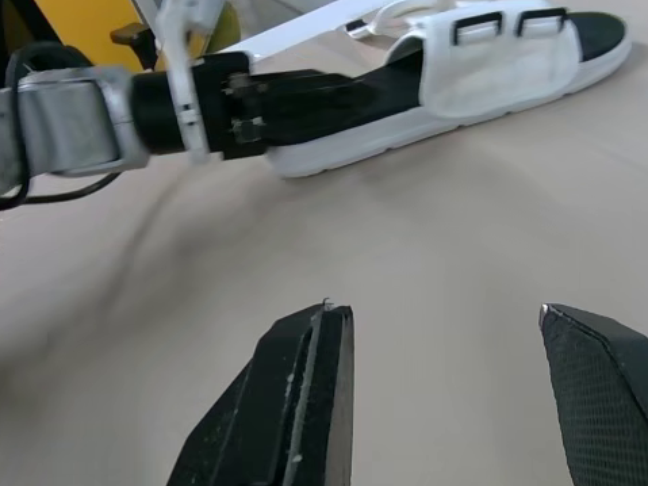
Does the white fuzzy-edged strap at (497, 53) fit in 100 mm of space side to side?
[1] No
[2] Yes
Answer:
2
